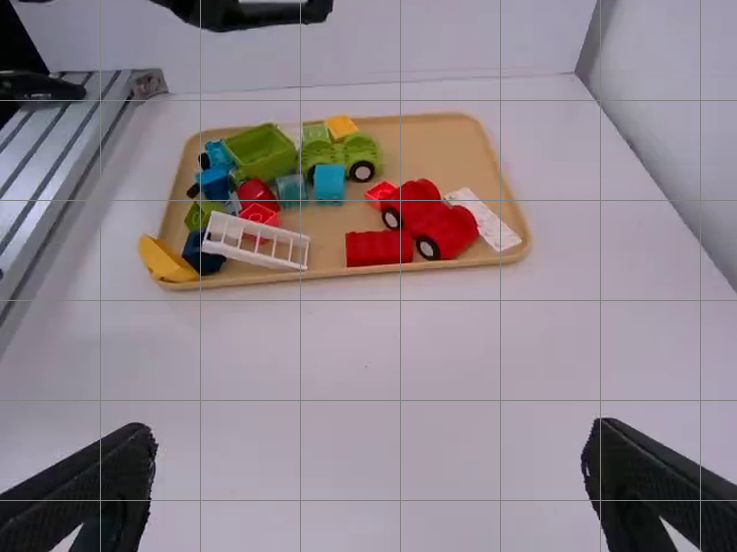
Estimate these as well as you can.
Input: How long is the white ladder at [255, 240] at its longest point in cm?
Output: 10
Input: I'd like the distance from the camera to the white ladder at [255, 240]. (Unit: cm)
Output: 44
